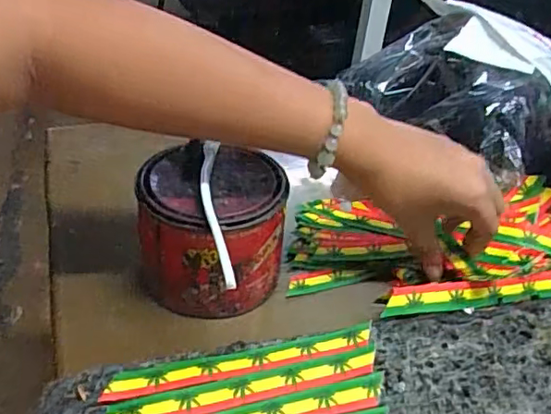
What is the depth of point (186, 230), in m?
0.37
